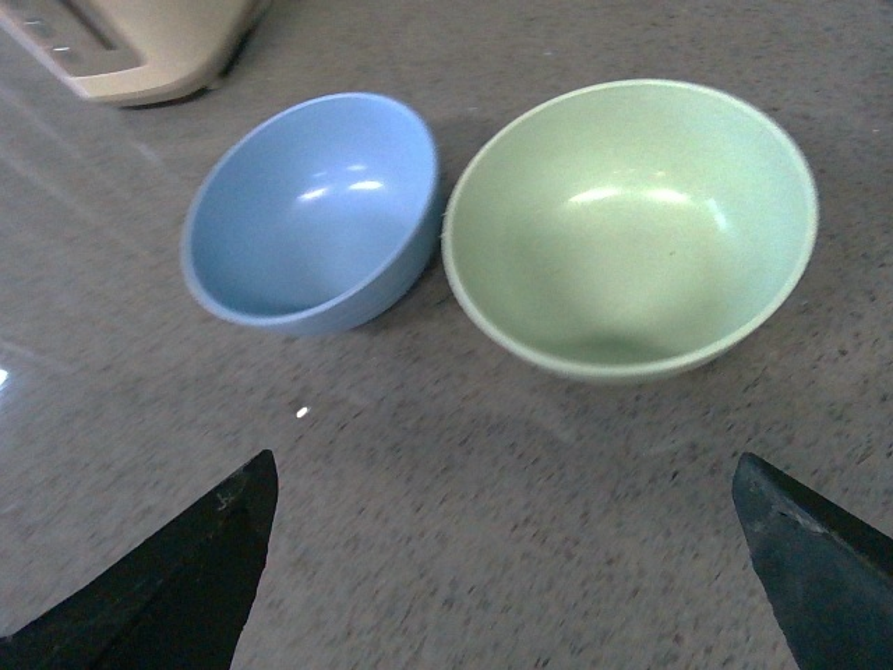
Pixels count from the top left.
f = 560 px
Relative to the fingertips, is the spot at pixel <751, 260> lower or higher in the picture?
higher
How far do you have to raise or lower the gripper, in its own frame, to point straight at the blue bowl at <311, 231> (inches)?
1.3 inches down
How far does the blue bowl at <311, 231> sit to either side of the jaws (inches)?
3.4 inches left
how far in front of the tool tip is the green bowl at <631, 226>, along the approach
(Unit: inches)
about 7.1 inches
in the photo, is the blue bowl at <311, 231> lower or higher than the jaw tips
higher
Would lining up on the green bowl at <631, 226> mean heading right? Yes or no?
yes
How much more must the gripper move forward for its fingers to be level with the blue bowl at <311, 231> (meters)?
about 0.229 meters
